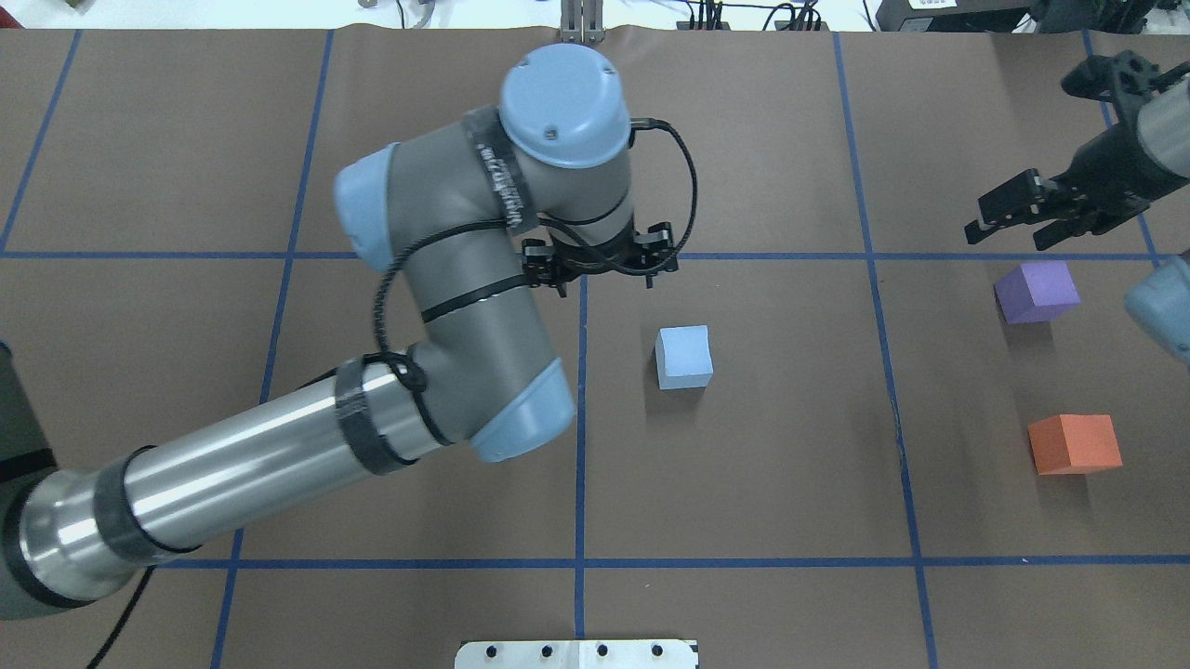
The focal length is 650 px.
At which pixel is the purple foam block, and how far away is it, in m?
(1033, 291), 0.821 m
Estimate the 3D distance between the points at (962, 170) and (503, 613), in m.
0.877
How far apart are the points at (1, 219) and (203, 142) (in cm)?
27.9
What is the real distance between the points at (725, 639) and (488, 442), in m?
0.463
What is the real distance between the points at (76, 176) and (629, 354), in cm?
83.2
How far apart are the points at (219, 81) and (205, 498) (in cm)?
82.3
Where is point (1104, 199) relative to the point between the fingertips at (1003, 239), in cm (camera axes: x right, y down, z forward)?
1.0, -1.7, -12.5
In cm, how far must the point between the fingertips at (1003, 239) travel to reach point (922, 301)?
19.7
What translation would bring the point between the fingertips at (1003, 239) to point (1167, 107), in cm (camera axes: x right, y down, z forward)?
1.5, -7.7, -18.3
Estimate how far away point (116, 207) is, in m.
0.915
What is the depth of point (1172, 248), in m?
0.912
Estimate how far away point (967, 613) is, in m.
0.742
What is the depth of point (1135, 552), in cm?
77.1
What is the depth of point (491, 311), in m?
0.413
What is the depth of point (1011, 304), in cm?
86.0
